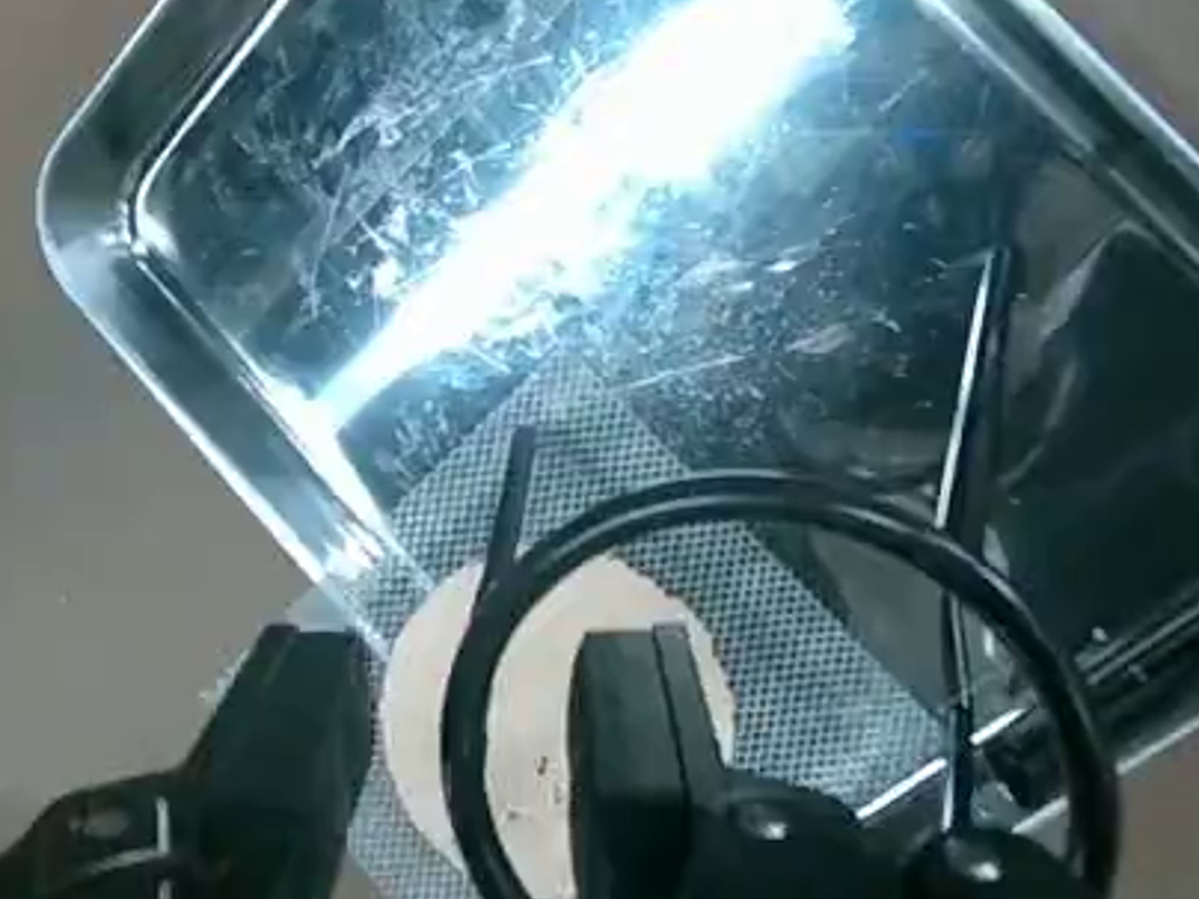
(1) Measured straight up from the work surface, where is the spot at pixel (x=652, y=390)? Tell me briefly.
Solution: Its height is 0.0 centimetres.
